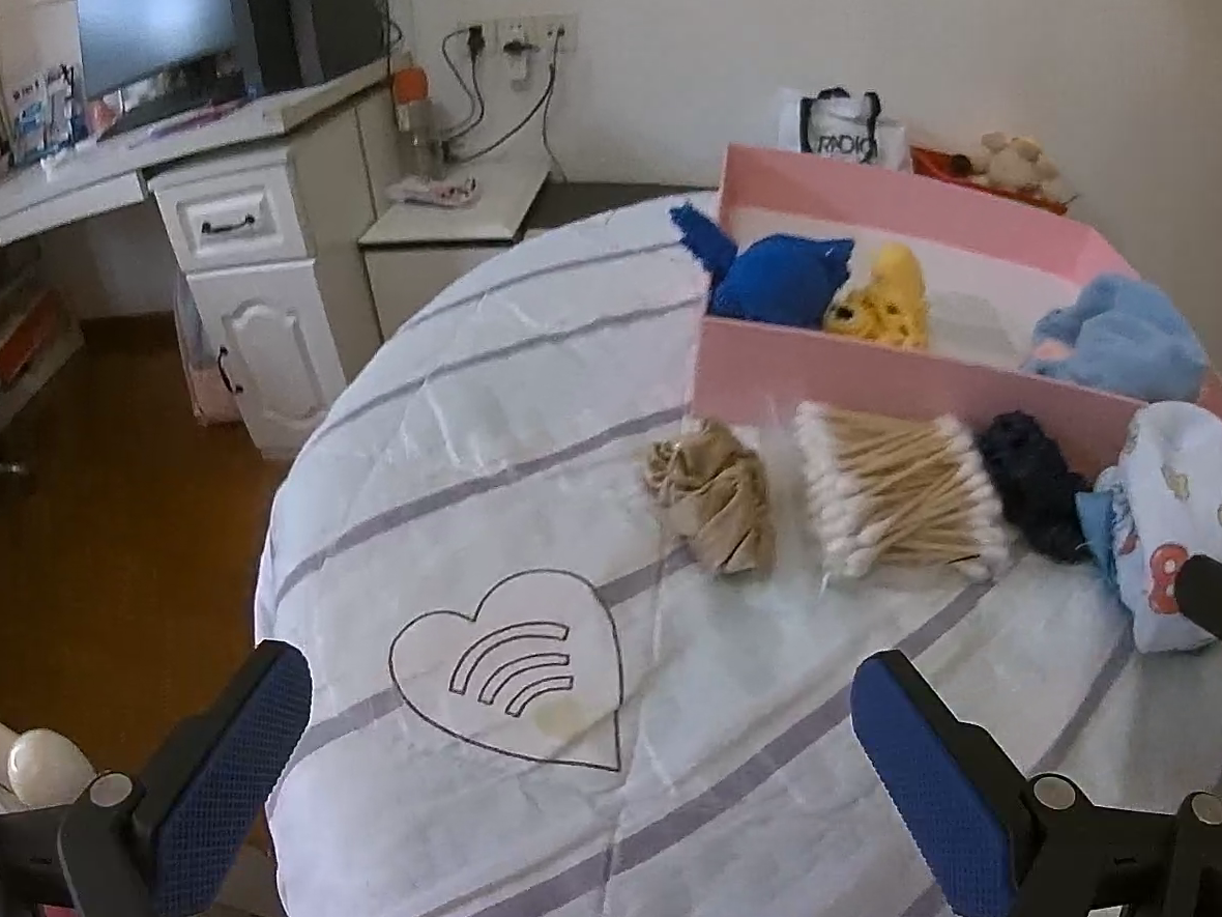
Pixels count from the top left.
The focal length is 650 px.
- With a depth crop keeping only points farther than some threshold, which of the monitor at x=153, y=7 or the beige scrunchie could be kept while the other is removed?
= the monitor
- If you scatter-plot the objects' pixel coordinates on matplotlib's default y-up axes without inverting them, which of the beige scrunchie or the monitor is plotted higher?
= the beige scrunchie
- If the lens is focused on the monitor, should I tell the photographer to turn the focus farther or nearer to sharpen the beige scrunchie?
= nearer
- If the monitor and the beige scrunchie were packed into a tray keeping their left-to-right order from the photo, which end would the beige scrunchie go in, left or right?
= right
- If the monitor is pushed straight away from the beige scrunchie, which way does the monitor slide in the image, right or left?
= left
